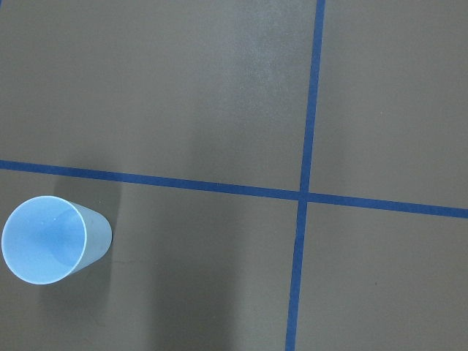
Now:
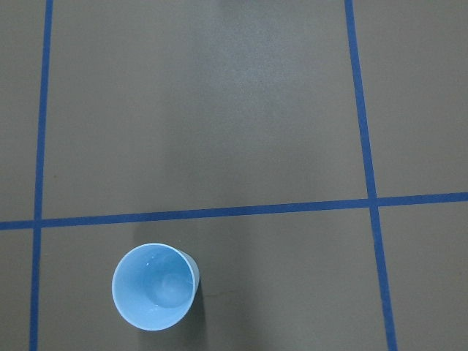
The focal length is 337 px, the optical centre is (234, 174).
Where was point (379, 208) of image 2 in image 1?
[309, 203]
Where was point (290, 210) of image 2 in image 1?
[217, 190]
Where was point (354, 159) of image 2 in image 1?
[293, 149]
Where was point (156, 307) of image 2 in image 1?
[57, 263]
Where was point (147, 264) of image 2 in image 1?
[57, 219]
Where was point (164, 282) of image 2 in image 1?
[75, 240]
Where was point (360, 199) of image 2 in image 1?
[290, 190]
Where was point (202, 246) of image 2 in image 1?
[121, 211]
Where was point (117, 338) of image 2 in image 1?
[19, 288]
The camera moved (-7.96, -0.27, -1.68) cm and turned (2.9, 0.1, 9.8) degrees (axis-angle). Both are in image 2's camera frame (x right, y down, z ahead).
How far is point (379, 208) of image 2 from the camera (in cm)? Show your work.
In image 1: (309, 203)
Lens distortion: small
With the camera's turn undone = (309, 203) rotated by (-2.9, -0.1, -9.8) degrees = (314, 207)
Parallax in x = 314 - 379 = -65 px
Pixels from centre = 314 - 234 = 80 px
Depth = (focal length · move right - pixels from centre · move ahead) / parallax = (337 · (-7.96) - 80 · (-1.68)) / (-65) = (-2682.52 - (-134.4)) / (-65) = -2548.12 / (-65) = 39.2 cm
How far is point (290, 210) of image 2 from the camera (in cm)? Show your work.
In image 1: (217, 190)
Lens distortion: small
With the camera's turn undone = (217, 190) rotated by (-2.9, -0.1, -9.8) degrees = (221, 210)
Parallax in x = 221 - 290 = -69 px
Pixels from centre = 221 - 234 = -13 px
Depth = (focal length · move right - pixels from centre · move ahead) / parallax = (337 · (-7.96) - (-13) · (-1.68)) / (-69) = (-2682.52 - 21.84) / (-69) = -2704.36 / (-69) = 39.2 cm
